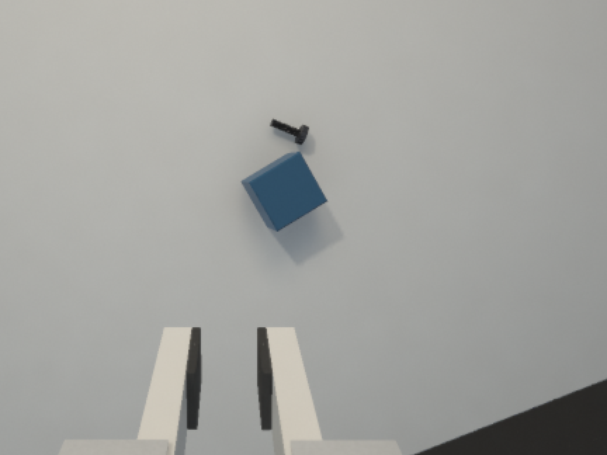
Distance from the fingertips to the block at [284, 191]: 26.6 centimetres.
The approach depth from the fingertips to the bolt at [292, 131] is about 29.7 centimetres.
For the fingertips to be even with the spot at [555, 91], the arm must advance 34.1 centimetres.
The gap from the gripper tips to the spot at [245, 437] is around 33.5 centimetres.
